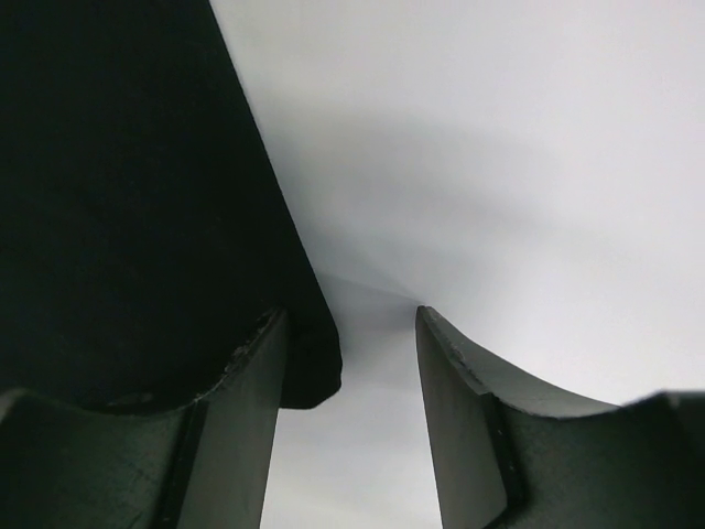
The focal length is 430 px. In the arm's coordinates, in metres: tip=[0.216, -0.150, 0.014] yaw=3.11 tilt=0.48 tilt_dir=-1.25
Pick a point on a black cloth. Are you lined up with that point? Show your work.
Black cloth: pixel (132, 198)
Spot straight below the gripper: (351, 314)
Gap right in the picture ≈ -0.070 m
Gap up in the picture ≈ 0.041 m
Picture right, in the arm's axes = (cos(yaw), sin(yaw)) = (cos(3.11), sin(3.11)) = (-1.000, 0.032)
Picture up, in the arm's axes = (-sin(yaw), cos(yaw)) = (-0.032, -1.000)
Move = gap right × picture right + gap up × picture up = -0.070 × (-1.000, 0.032) + 0.041 × (-0.032, -1.000) = (0.069, -0.043) m
Target = tip + move = (0.216, -0.150) + (0.069, -0.043) = (0.285, -0.193) m
Distance to move = √(0.069² + (-0.043)²) = 0.081 m
Lined up (within 0.02 m)? 0.081 ≥ 0.02, so no
